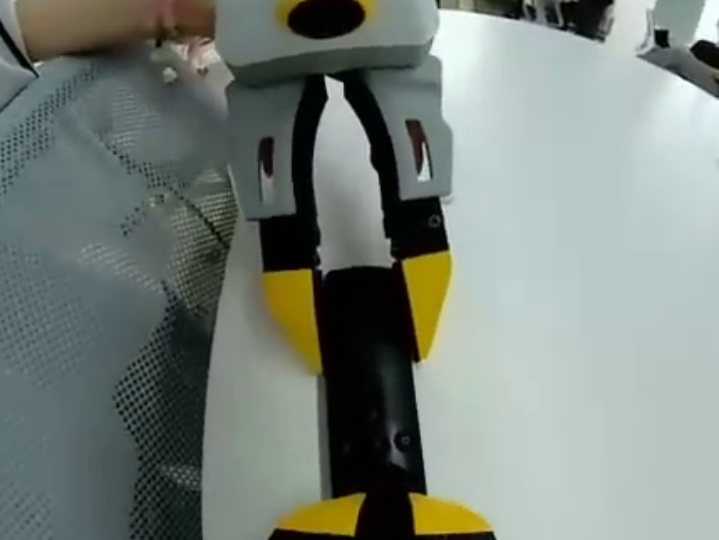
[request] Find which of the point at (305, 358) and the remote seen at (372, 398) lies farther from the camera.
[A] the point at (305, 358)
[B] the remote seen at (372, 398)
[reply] [A] the point at (305, 358)
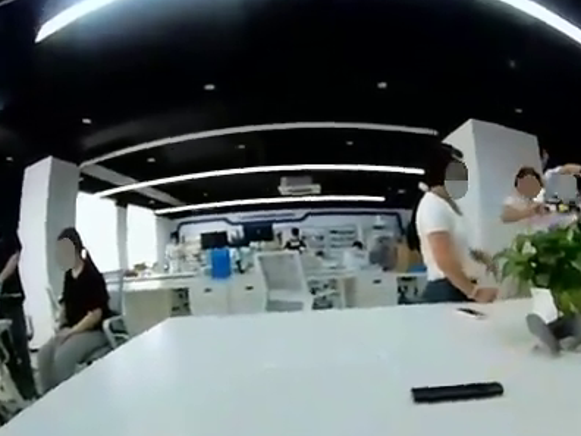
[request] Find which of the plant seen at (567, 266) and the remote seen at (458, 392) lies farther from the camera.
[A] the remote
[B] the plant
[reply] [B] the plant
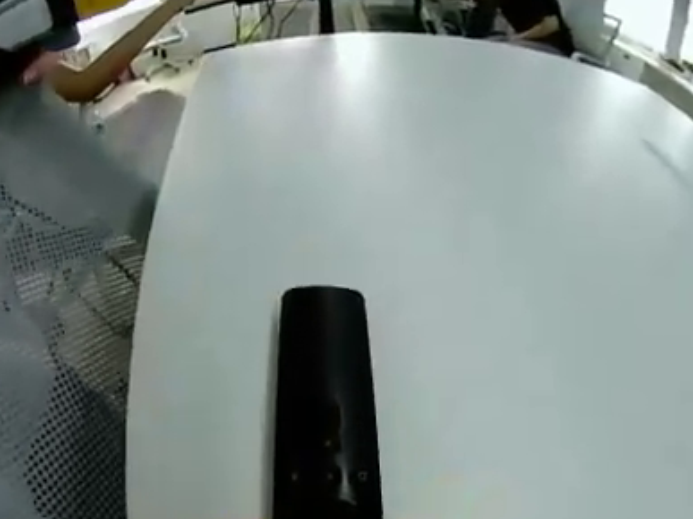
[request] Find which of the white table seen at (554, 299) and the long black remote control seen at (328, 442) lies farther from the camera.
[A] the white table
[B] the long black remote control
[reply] [A] the white table
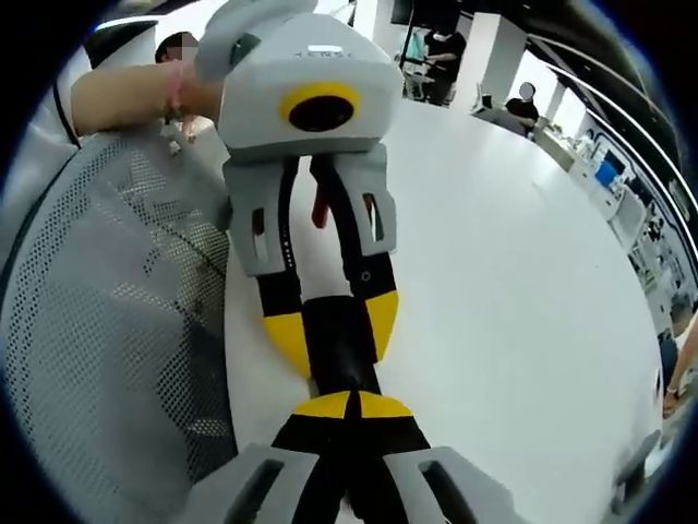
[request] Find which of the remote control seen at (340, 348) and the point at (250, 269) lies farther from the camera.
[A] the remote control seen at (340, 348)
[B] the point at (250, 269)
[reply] [A] the remote control seen at (340, 348)
